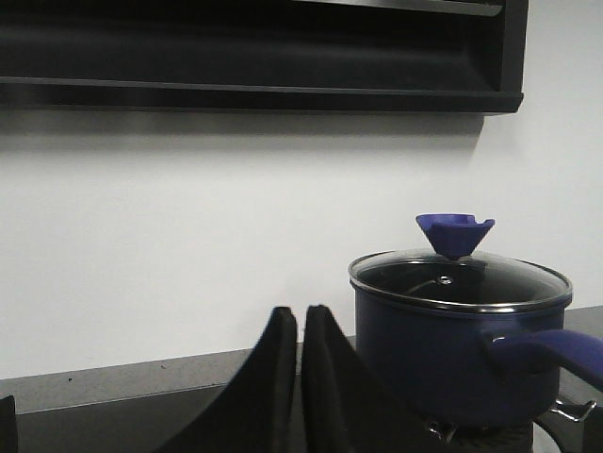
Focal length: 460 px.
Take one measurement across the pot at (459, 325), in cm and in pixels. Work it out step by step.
Physical size ≈ 15.4 cm
Edge pixels: (426, 250), (522, 422)
Apparent size = √((522 − 426)² + (422 − 250)²) = 197 px
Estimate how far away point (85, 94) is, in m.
0.461
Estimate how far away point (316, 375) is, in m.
0.083
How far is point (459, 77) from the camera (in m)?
0.598
